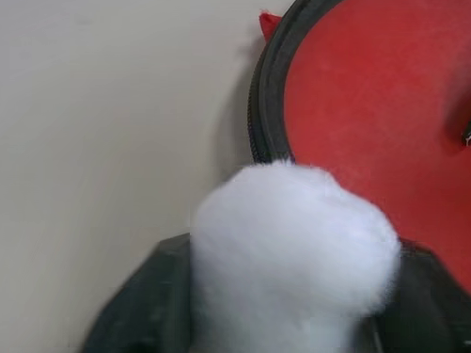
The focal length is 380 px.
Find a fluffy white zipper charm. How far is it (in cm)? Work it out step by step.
Pixel: (294, 256)
Opposite edges: (193, 280), (385, 302)
Size in the image = √((385 − 193)² + (302 − 280)²) = 193 px
Real size ≈ 4.1 cm
Depth = focal length × real size / size in the image = 380 × 4.1 / 193 = 8.1 cm
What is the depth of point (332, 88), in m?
0.138
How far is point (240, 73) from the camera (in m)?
0.155
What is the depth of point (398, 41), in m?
0.144
